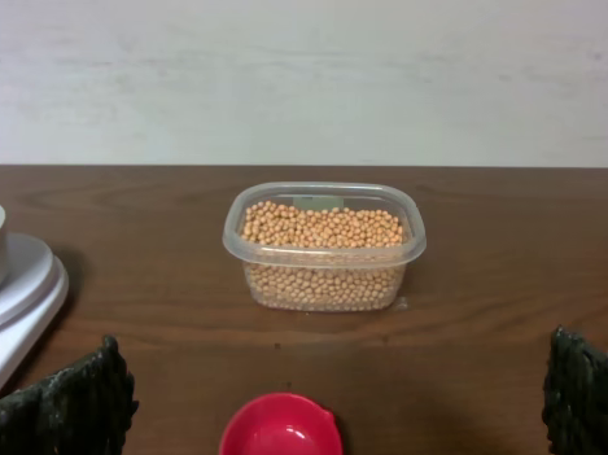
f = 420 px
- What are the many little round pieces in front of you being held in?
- They are in a clear plastic container.
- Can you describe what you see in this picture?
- A clear plastic tub of small tan beads or beans sits on a dark brown wooden table, with a red, round, hollow object in front of it, part of a white object at the left and dark gripper fingers at the sides.
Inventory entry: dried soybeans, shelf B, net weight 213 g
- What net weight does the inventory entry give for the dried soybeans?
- The entry gives a net weight of 213 g.
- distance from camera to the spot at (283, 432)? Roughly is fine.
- roughly 9 in
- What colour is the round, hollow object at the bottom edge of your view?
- It is red.
